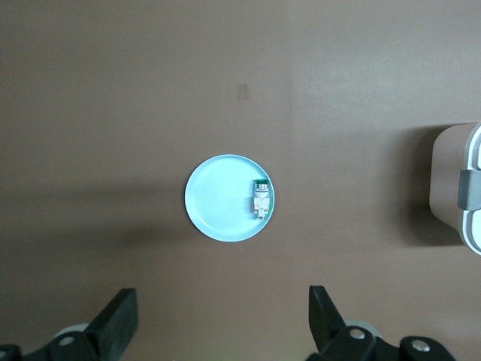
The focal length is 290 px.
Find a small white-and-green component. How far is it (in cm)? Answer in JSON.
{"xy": [261, 200], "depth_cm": 58.4}
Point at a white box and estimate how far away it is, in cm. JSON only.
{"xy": [451, 187], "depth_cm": 50.9}
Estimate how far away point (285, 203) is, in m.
0.617
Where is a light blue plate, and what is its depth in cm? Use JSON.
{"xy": [218, 203], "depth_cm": 61.7}
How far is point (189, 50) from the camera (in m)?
0.567
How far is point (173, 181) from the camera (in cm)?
61.3
